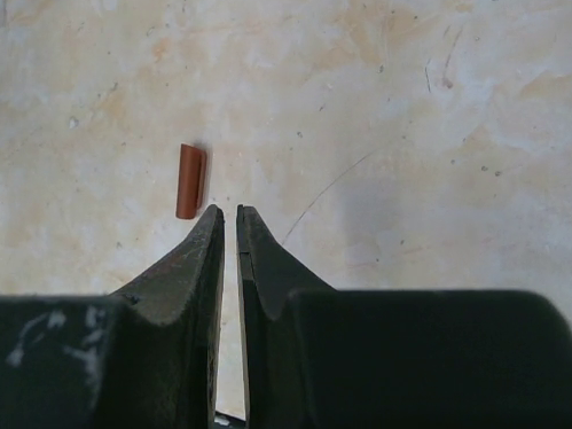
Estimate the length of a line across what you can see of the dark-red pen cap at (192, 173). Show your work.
Physical size ~ 4.2 cm
Edges: (189, 218), (195, 144)
Apparent size = sqrt((195 - 189)**2 + (218 - 144)**2) = 74 px
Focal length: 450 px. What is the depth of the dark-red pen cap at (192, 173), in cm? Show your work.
Distance = focal length * physical size / apparent size = 450 * 4.2 / 74 = 25.5 cm
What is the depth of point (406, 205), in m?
0.207
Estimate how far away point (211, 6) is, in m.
0.256
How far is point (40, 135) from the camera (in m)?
0.321
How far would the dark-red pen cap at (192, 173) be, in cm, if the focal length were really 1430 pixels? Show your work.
Distance = focal length * physical size / apparent size = 1430 * 4.2 / 74 = 81.2 cm
